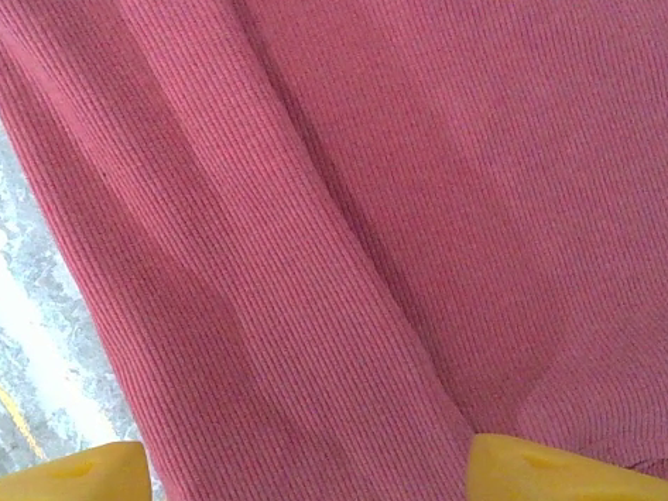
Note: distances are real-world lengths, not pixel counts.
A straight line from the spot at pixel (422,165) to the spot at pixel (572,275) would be 5.5 cm long.
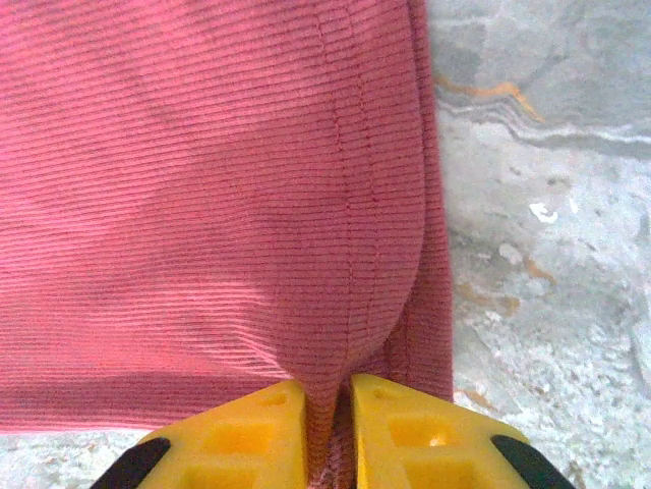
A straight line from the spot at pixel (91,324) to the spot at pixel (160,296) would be 2.7 cm long.
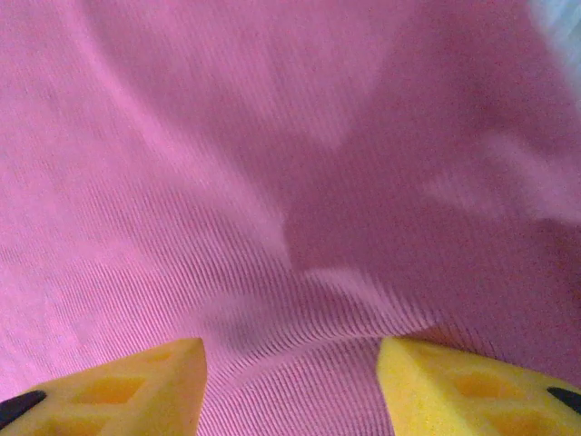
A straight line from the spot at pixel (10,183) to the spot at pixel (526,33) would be 15.3 cm long.
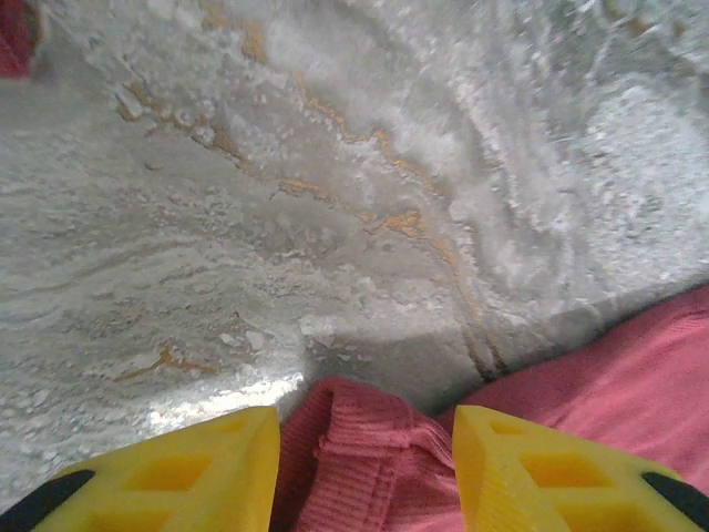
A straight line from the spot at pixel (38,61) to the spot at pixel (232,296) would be 5.4 cm long.
